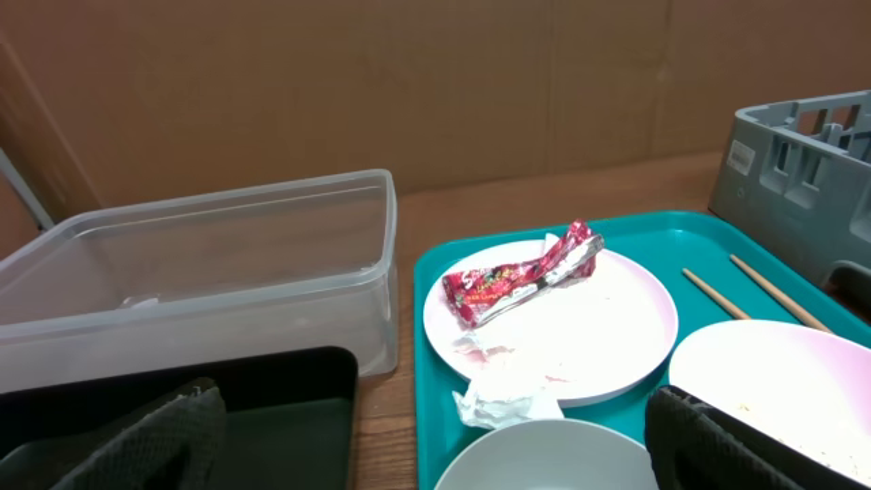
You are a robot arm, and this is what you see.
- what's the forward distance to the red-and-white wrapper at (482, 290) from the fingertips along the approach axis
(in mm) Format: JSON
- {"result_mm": 229}
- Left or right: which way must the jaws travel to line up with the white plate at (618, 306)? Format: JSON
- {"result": "right"}
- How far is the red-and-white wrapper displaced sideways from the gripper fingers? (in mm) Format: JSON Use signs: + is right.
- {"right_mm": 37}
